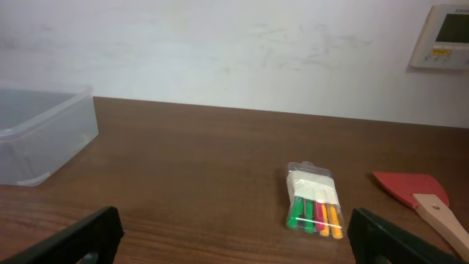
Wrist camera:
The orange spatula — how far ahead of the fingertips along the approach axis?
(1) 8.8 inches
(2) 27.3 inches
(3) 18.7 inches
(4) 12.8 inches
1
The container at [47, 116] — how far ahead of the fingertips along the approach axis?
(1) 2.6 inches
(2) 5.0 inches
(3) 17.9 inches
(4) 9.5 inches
4
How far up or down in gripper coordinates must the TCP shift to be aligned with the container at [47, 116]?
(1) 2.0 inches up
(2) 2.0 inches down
2
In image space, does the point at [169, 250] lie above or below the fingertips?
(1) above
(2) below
2
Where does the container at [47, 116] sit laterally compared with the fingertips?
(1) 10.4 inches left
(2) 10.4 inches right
1
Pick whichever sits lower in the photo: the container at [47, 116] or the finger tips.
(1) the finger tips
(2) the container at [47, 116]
1
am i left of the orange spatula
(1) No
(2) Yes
2
